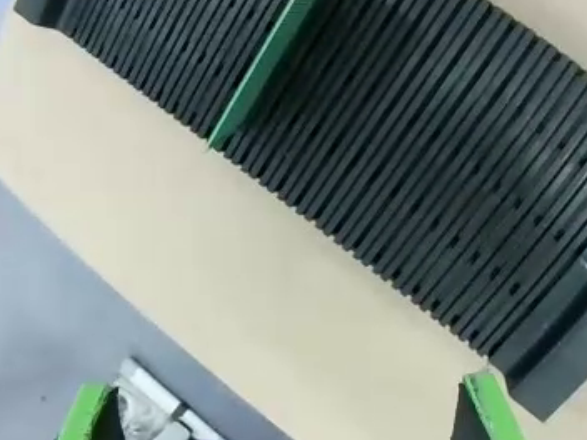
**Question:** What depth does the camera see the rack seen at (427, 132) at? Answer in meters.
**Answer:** 0.354 meters

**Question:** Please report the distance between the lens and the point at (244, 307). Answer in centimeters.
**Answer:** 44.0 centimeters

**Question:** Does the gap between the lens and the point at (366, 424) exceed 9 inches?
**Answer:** yes

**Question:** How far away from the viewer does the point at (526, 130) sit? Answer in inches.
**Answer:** 13.0 inches

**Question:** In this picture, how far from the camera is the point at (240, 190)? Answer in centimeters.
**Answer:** 41.9 centimeters

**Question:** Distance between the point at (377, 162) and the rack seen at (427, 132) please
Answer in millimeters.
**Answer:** 36 millimeters

